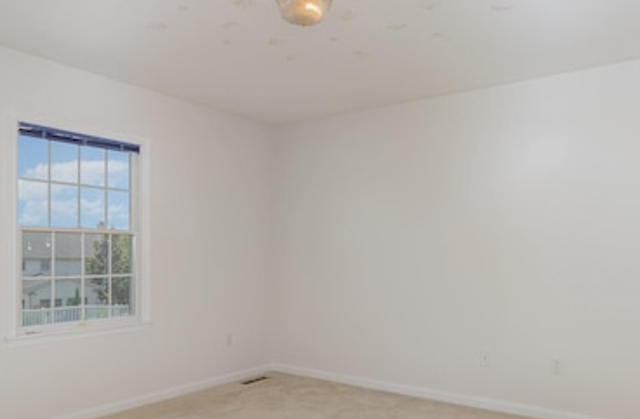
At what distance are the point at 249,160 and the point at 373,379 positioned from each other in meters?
2.41

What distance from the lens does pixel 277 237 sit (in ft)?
18.1

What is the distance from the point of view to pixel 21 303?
3.51m

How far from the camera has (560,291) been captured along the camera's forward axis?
3.88 m

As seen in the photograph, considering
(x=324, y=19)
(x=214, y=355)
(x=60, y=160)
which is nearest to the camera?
(x=324, y=19)

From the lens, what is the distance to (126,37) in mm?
3357

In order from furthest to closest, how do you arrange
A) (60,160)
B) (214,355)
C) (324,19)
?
(214,355)
(60,160)
(324,19)

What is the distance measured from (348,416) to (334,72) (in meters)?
2.53

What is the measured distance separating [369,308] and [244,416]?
154 cm

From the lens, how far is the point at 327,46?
137 inches

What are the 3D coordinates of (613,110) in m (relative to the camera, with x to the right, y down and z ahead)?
(2.00, -0.67, 3.79)

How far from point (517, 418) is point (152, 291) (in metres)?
2.99

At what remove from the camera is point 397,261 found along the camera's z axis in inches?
185

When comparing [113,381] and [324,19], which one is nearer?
[324,19]

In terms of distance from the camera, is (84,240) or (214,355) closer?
(84,240)

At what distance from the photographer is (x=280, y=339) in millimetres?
5384

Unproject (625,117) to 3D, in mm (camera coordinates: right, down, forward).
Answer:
(2057, -609, 3734)

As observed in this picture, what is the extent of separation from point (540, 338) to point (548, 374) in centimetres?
27

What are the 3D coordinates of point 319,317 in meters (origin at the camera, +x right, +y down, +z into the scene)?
(-0.01, 1.06, 5.14)

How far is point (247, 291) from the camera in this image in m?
5.24

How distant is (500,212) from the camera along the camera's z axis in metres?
4.20

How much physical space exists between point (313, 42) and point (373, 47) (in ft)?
1.26

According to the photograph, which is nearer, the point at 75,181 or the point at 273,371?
the point at 75,181
